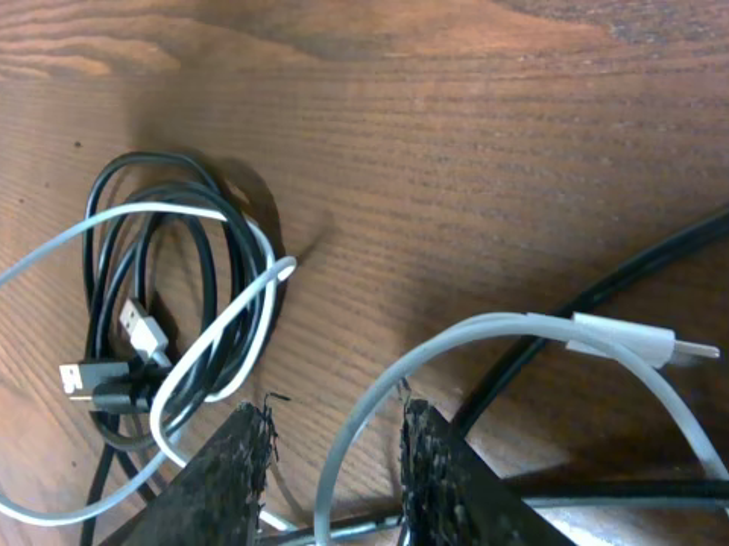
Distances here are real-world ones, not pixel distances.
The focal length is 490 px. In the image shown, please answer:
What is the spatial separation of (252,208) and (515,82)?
9.0 centimetres

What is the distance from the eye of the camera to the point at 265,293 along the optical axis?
0.149 metres

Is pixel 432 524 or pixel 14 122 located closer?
pixel 432 524

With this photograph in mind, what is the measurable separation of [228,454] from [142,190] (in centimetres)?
14.5

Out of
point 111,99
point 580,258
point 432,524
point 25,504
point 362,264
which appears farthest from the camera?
point 25,504

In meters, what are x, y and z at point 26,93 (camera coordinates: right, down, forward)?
(-0.214, -0.114, 0.292)

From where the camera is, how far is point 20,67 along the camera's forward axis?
301mm

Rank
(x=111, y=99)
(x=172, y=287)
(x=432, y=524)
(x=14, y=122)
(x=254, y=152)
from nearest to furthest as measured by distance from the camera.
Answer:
1. (x=432, y=524)
2. (x=254, y=152)
3. (x=172, y=287)
4. (x=111, y=99)
5. (x=14, y=122)

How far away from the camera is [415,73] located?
133 mm

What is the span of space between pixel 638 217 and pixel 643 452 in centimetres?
4.6

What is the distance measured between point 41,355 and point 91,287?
0.071 m

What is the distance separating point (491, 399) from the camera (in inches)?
4.48

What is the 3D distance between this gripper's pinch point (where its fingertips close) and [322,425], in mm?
49

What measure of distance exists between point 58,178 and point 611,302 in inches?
10.68

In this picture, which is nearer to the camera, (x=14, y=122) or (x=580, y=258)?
(x=580, y=258)

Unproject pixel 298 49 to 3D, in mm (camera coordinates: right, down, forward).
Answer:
(-22, -73, 159)

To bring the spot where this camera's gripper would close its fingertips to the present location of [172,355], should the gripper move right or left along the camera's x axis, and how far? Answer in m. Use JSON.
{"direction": "left", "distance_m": 0.066}

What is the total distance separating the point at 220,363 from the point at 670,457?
11.5 centimetres

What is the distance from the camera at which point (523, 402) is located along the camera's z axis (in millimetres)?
112

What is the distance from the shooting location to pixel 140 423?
0.642 ft

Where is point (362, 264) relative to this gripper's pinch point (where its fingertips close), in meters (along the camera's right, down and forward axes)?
(0.008, -0.037, 0.044)

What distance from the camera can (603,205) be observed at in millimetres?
106

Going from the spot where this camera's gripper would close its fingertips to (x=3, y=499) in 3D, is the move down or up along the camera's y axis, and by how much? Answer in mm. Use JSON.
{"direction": "down", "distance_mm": 28}

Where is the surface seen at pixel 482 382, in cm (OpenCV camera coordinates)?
(2.7, 2.5, 11.5)

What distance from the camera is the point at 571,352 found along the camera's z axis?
0.107 m

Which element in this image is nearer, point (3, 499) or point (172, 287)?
point (3, 499)

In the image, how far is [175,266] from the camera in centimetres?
18.8
